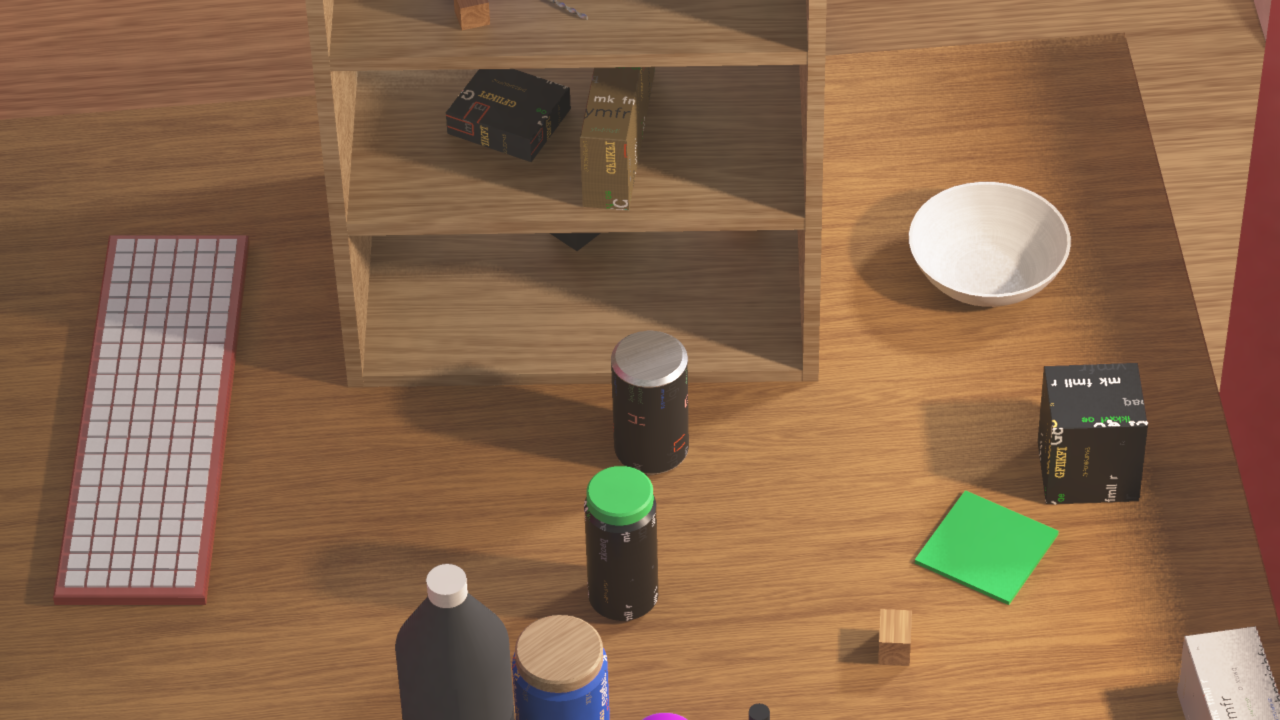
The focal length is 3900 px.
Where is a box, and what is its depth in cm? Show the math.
Pixel: (1092, 433)
Edge pixels: (1090, 364), (1094, 502)
Apparent size = √((1094 - 1090)² + (502 - 364)²) = 138 px
True size ≈ 12.2 cm
Distance from the camera = focal length × true size / apparent size = 3900 × 12.2 / 138 = 344.8 cm
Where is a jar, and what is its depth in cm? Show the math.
Pixel: (560, 671)
Edge pixels: (512, 667), (607, 667)
Apparent size = 607 - 512 = 95 px
True size ≈ 7.6 cm
Distance from the camera = focal length × true size / apparent size = 3900 × 7.6 / 95 = 312.0 cm
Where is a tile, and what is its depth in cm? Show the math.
Pixel: (986, 547)
Edge pixels: (940, 526), (1034, 568)
Apparent size = √((1034 - 940)² + (568 - 526)²) = 103 px
True size ≈ 9.0 cm
Distance from the camera = focal length × true size / apparent size = 3900 × 9.0 / 103 = 340.8 cm
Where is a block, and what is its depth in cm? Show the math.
Pixel: (895, 637)
Edge pixels: (894, 664), (896, 610)
Apparent size = √((896 - 894)² + (664 - 610)²) = 54 px
True size ≈ 4.5 cm
Distance from the camera = focal length × true size / apparent size = 3900 × 4.5 / 54 = 325.0 cm
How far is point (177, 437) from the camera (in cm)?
344.7
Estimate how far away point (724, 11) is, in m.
3.239
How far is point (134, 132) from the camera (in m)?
3.734
